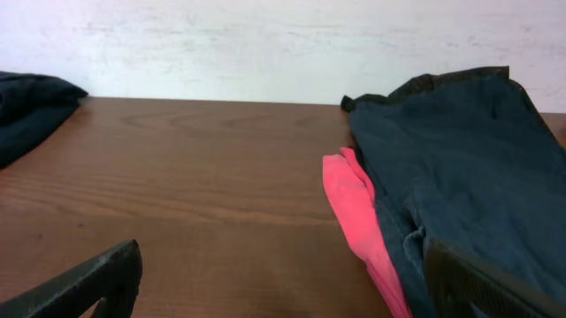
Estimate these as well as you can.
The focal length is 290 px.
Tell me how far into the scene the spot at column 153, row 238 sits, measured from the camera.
31.1 cm
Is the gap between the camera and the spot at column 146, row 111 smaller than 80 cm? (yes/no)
yes
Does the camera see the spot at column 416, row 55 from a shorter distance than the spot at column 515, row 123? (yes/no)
no
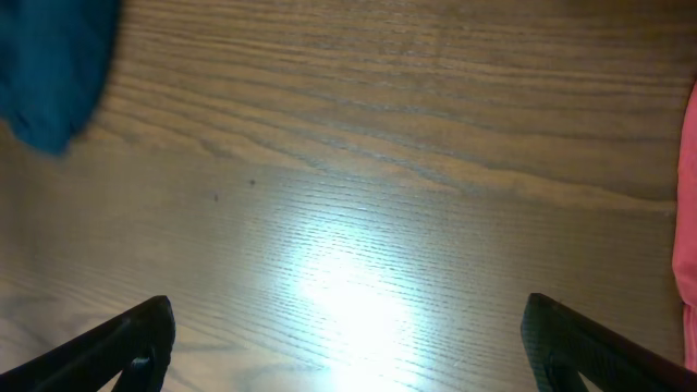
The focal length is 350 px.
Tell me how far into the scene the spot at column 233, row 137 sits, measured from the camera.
28.6 cm
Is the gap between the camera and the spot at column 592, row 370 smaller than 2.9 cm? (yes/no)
no
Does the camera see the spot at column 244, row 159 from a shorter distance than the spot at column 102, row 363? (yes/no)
no
